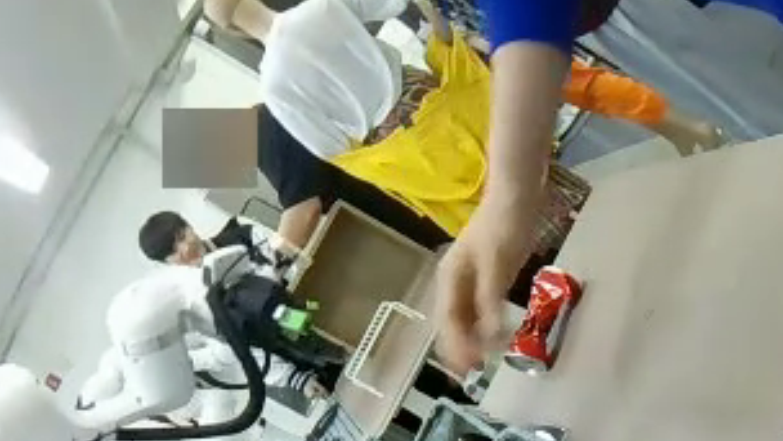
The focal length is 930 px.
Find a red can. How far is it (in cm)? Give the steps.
Location: (557, 292)
Edge pixels: (526, 369), (563, 273)
Size in the image = sqrt((563 - 526)^2 + (369 - 273)^2) = 103 px
Physical size ≈ 12.0 cm
Distance = focal length * physical size / size in the image = 930 * 12.0 / 103 = 108.3 cm
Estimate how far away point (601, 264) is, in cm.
107.7
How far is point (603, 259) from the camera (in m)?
1.072
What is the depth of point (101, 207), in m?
5.152
